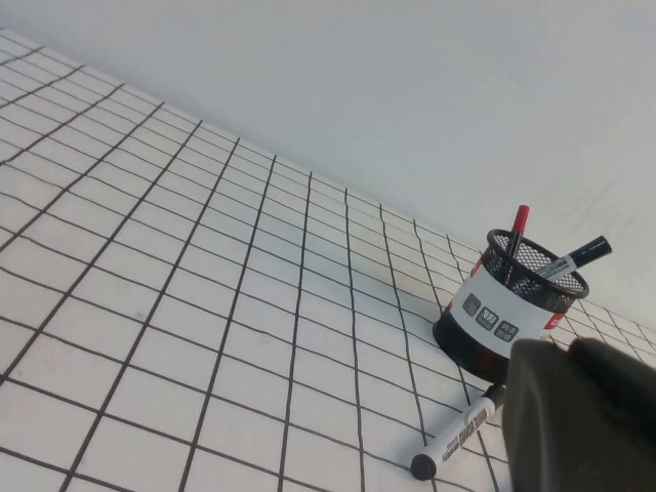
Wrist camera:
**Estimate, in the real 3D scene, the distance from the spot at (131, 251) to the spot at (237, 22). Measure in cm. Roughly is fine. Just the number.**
38

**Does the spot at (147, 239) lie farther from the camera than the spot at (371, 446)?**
Yep

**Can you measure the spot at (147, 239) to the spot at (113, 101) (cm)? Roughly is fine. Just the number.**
28

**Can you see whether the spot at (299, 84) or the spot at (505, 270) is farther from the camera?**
spot at (299, 84)

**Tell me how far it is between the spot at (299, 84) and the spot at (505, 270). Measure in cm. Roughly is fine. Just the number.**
38

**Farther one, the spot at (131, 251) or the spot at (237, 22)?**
spot at (237, 22)

